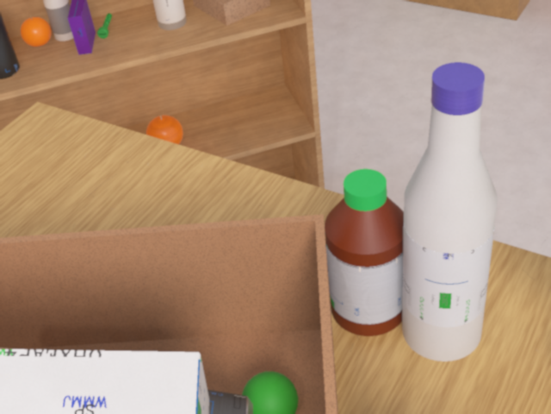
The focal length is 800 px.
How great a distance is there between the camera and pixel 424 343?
591 millimetres

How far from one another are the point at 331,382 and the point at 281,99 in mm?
1549

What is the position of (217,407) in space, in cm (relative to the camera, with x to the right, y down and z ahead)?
(-3.6, 12.5, 50.2)

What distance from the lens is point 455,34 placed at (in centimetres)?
268.1

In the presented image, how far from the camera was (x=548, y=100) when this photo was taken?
7.743 feet

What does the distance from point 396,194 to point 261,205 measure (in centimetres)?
141.8

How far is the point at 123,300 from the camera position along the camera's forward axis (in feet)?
1.976

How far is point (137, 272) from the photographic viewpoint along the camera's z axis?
1.907 feet

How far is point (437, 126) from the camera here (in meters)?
0.477

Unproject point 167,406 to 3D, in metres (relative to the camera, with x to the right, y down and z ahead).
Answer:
(-0.052, 0.095, 0.383)

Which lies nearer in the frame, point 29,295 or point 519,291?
point 29,295

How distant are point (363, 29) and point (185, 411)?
2503 millimetres

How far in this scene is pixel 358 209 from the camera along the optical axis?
55.2cm

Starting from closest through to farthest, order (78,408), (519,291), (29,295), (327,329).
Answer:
(78,408), (327,329), (29,295), (519,291)

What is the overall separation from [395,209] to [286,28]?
52.25 inches

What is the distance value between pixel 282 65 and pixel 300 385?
57.34 inches

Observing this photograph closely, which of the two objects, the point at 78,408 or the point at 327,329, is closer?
the point at 78,408

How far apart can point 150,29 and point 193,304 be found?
1.171 m

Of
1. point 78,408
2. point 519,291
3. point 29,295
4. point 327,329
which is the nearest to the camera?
point 78,408

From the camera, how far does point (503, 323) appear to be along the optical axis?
61.7 cm

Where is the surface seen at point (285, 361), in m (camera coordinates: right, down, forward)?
(0.007, 0.117, 0.606)

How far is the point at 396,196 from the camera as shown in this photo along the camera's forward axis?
2117 mm
